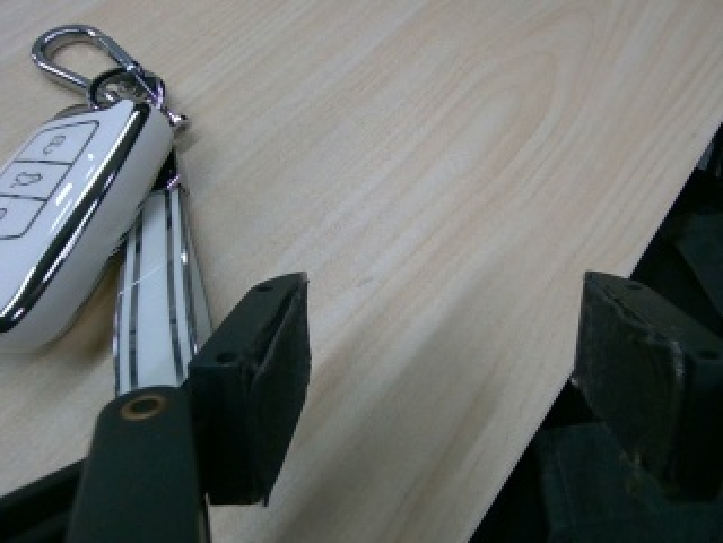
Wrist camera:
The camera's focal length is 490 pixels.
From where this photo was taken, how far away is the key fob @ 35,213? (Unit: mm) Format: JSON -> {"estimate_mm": 118}
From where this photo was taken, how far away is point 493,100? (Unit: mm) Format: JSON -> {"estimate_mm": 162}
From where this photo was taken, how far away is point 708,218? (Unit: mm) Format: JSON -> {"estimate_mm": 263}
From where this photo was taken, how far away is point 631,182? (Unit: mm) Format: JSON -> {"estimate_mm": 151}
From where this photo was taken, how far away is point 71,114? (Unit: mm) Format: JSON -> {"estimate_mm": 135}
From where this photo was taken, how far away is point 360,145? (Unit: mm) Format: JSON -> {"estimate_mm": 153}
